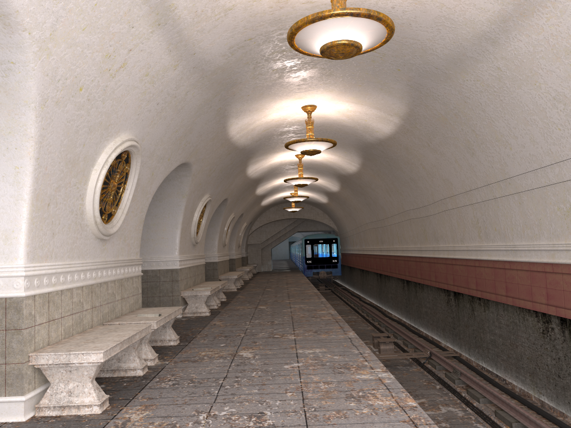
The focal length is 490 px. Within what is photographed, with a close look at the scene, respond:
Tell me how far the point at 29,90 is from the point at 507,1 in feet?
14.0

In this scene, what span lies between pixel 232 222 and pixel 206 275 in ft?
9.22

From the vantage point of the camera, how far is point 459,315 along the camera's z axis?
401 inches

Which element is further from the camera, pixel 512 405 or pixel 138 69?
pixel 512 405

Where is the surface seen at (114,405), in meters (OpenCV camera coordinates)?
(-1.46, 1.63, 4.22)

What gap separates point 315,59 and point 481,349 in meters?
5.99

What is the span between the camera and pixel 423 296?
12734 millimetres

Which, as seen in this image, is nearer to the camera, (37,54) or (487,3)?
(37,54)

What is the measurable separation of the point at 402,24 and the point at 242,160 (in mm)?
6873

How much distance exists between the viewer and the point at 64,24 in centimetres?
354

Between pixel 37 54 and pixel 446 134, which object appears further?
pixel 446 134

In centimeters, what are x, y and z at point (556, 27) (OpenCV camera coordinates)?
(252, -173, 460)

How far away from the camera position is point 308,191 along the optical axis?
913 inches

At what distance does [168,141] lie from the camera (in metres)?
7.01

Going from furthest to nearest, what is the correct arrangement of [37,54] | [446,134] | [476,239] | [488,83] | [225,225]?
1. [225,225]
2. [476,239]
3. [446,134]
4. [488,83]
5. [37,54]

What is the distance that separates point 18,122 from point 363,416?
3.45 meters

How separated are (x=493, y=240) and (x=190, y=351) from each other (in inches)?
202

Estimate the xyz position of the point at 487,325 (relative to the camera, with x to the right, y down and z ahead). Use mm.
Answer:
(3585, 1988, 8794)

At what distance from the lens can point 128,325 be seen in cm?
546

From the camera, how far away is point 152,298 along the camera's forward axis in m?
9.92

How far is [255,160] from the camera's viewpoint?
43.3 feet

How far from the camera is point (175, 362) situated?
19.0 feet

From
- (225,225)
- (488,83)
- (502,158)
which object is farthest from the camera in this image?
(225,225)
